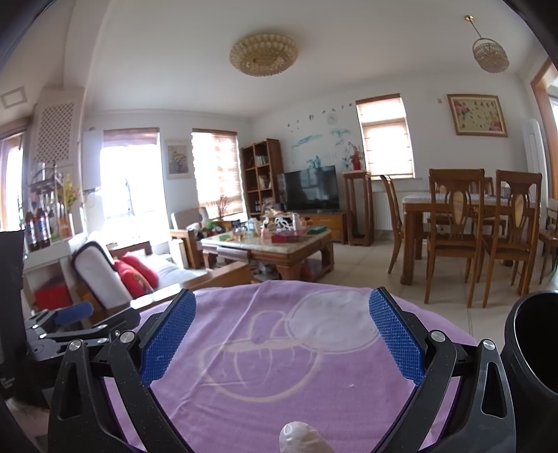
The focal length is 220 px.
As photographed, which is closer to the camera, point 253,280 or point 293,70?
point 253,280

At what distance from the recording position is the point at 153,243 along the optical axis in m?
3.09

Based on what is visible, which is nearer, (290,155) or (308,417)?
(308,417)

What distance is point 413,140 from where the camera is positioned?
266.1 cm

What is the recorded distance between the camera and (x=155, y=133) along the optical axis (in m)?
3.02

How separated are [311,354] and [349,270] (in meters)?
2.15

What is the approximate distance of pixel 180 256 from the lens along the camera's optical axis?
2.90 m

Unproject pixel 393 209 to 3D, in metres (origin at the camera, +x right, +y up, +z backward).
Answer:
(1.091, 0.227, -1.874)

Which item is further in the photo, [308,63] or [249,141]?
[249,141]

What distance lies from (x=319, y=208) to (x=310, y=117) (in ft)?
5.81

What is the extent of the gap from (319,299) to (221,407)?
0.25 meters

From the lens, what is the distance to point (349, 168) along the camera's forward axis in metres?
3.45

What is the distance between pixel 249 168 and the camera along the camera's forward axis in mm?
4387

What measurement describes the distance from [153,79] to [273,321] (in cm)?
333.4

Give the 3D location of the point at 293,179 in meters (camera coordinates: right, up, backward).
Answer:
(0.242, 0.994, -3.899)

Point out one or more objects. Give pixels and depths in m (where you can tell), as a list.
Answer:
- black bin (534, 352)
- purple cloth (279, 366): 0.225 m

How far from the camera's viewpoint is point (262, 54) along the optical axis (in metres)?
1.82

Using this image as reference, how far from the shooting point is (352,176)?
118.66 inches
